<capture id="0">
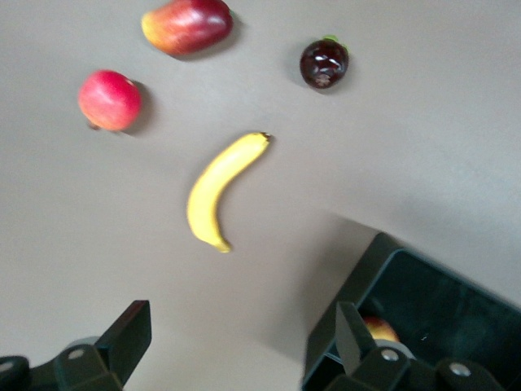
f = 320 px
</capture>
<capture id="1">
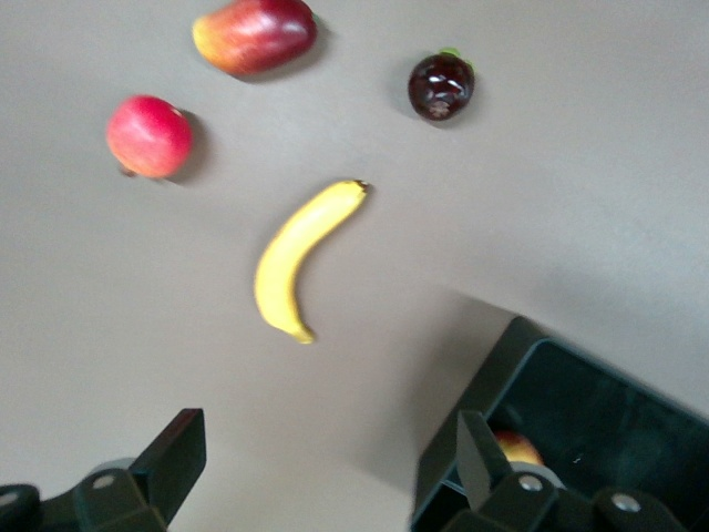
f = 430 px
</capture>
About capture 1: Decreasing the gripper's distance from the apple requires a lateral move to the left.
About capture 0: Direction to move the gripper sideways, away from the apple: right.
